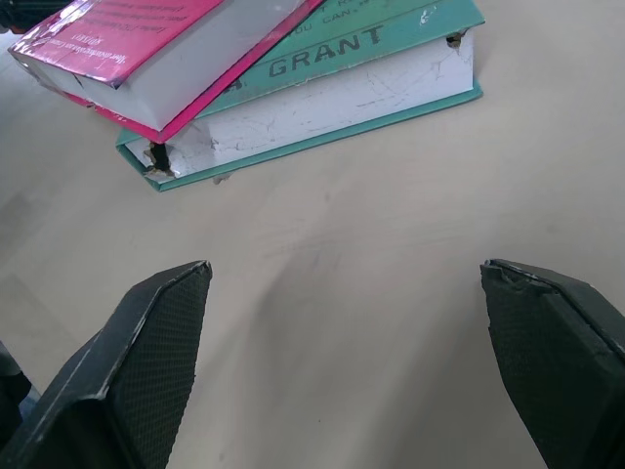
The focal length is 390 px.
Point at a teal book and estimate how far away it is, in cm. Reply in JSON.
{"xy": [365, 65], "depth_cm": 14.4}
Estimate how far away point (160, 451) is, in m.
0.066
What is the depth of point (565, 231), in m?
0.114
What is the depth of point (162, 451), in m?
0.067
